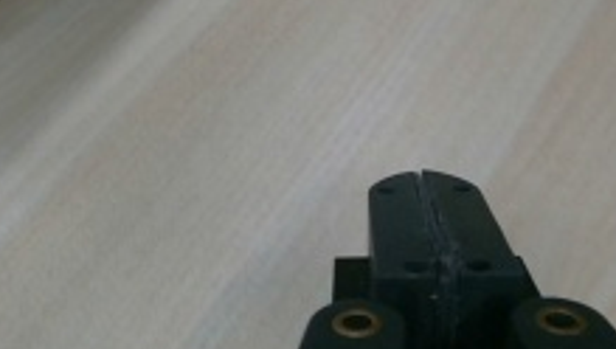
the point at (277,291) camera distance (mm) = 129
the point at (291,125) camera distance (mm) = 147
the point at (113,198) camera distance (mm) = 141
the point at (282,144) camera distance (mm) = 144
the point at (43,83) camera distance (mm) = 156
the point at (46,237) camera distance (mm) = 138
